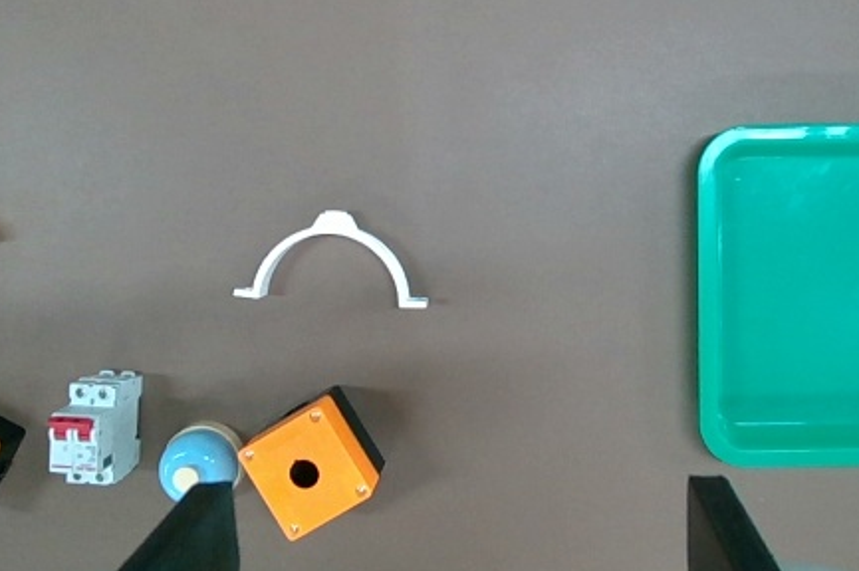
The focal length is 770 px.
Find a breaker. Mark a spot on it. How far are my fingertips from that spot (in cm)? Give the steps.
Where the fingertips would meet: at (461, 492), depth ≈ 16.4 cm
Breaker: at (96, 433), depth ≈ 55.5 cm
Forward = object depth - fingertip depth = 55.5 - 16.4 = 39.1 cm
Right of the fingertips ≈ -29.2 cm
Down from the fingertips ≈ 10.1 cm
Distance = √(forward² + right² + down²) = √(39.1² + (-29.2)² + 10.1²) = 49.8 cm
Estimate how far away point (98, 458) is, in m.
0.556
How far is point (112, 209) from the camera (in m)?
0.617
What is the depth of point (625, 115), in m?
0.611
